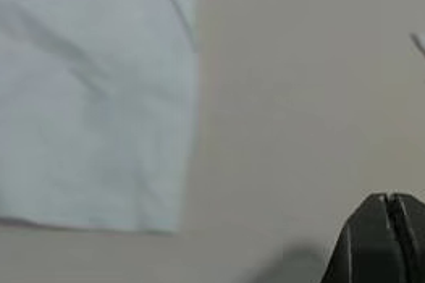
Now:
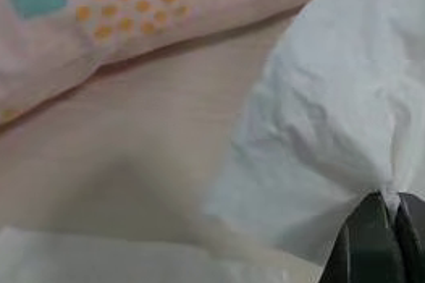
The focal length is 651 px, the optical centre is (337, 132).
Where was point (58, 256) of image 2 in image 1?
out of view
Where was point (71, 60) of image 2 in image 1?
out of view
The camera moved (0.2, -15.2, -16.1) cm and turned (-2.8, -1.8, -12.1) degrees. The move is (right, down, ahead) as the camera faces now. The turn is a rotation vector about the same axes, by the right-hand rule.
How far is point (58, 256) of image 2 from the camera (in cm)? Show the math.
In image 1: out of view, so can't triangulate
Depth: about 33.2 cm
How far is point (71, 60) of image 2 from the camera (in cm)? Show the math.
In image 1: out of view, so can't triangulate
Depth: about 32.7 cm
